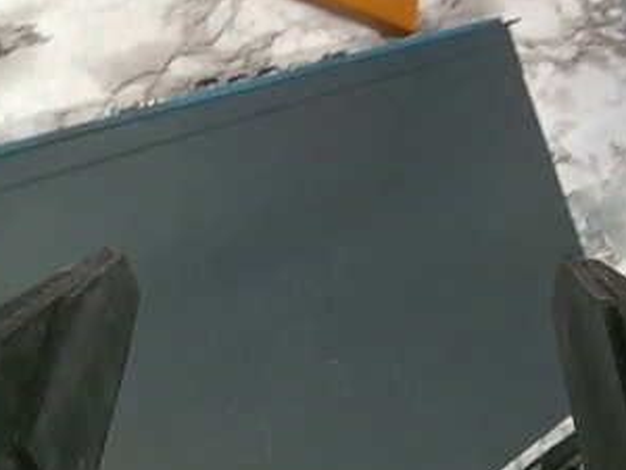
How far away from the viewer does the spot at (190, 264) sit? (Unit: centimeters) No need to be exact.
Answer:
It's roughly 44 cm from the lens.
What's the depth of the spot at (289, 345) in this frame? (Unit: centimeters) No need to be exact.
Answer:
47 cm from the camera.
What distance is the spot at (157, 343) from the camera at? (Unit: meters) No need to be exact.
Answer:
It's about 0.43 m away.
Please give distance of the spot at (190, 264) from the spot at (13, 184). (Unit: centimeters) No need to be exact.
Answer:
That's roughly 10 cm.
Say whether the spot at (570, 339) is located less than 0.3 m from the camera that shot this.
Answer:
Yes
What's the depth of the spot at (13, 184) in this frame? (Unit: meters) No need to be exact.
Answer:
Looks like 0.40 m.
